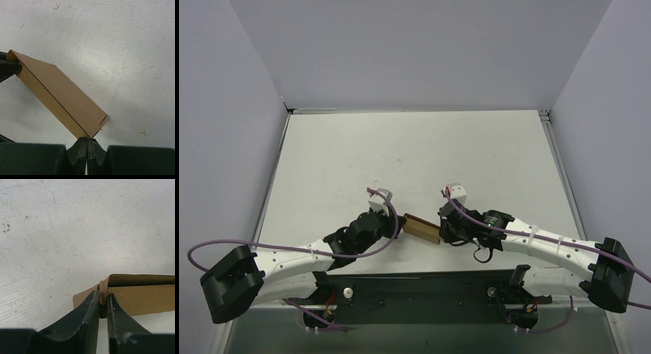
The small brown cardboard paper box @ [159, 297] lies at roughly 16.4 centimeters from the camera.
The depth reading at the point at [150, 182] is 32.2 centimeters.
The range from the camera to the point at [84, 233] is 25.4 centimeters.
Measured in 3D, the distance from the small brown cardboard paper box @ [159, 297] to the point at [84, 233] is 13.3 centimeters.
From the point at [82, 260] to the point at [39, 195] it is 9.9 centimeters.
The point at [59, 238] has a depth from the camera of 24.2 centimeters.
